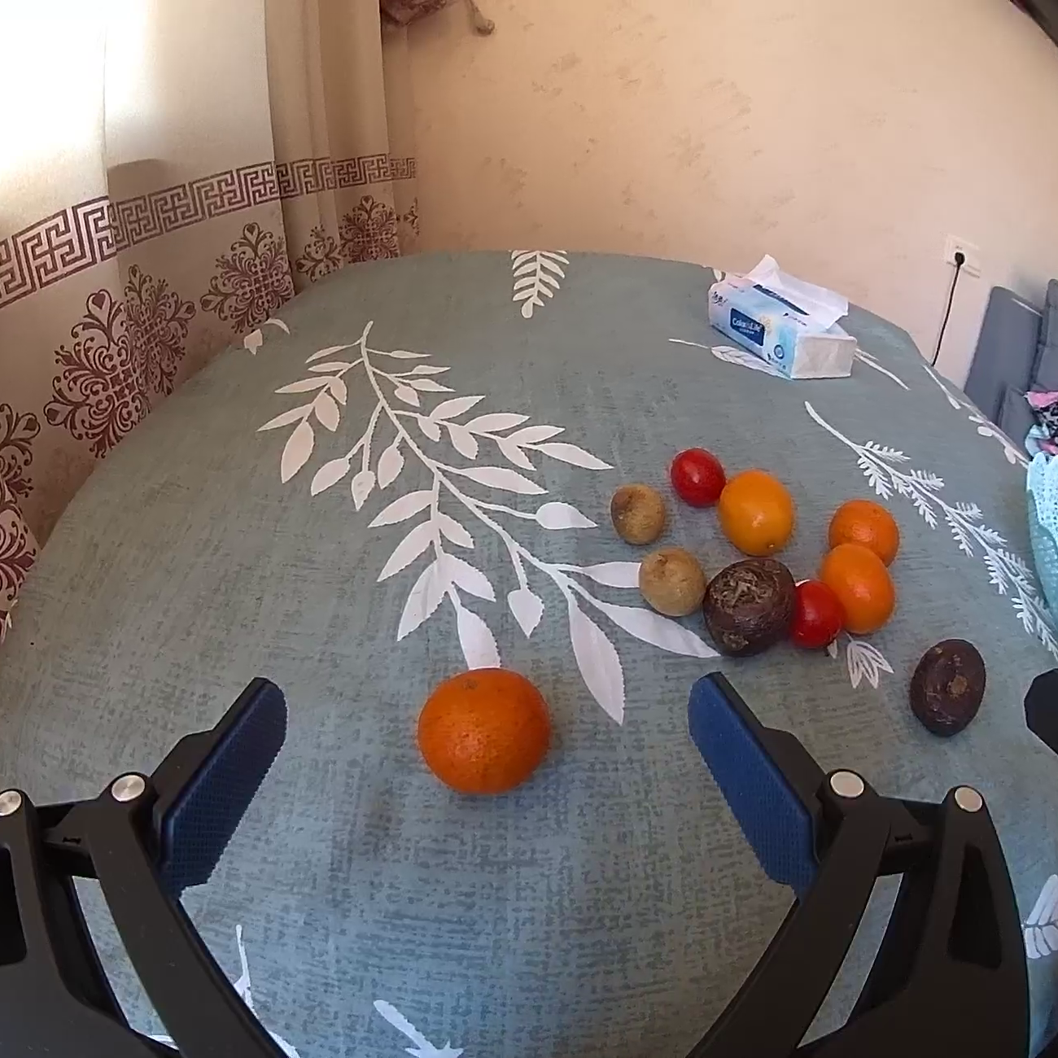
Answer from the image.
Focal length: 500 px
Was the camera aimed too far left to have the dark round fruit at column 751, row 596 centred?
yes
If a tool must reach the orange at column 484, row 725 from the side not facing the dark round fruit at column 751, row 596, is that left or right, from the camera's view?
left
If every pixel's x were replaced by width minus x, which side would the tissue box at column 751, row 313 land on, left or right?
left
